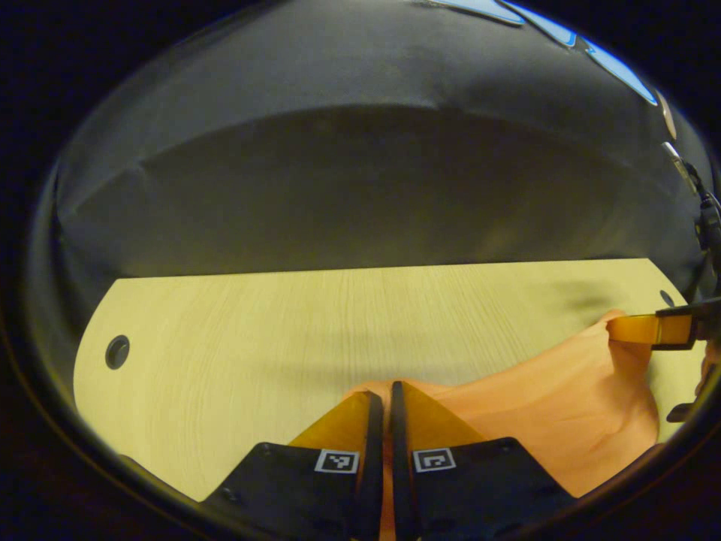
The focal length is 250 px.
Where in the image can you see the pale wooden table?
(265,339)

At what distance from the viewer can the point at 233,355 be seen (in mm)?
185

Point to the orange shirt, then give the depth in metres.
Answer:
(565, 406), 0.113 metres

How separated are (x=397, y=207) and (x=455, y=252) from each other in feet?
0.270

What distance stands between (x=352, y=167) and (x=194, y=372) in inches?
10.05

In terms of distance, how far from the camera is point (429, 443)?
2.75 inches

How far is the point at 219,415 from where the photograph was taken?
14.7 centimetres

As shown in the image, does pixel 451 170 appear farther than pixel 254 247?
No

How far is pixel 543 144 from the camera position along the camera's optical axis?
0.416 ft

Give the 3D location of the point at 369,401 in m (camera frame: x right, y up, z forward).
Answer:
(0.003, -0.080, 0.112)

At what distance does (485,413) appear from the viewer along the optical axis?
0.129 metres

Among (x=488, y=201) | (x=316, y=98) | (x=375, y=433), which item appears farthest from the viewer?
(x=488, y=201)

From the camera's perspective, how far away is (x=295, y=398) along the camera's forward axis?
0.162 meters

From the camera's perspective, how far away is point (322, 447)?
0.071 m

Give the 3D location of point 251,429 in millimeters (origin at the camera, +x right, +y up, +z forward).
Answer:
(-94, -144, 139)

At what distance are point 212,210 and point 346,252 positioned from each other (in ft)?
0.467

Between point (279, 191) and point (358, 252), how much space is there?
3.82 inches

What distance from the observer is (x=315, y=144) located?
5.93 inches

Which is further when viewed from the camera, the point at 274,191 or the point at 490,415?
the point at 274,191
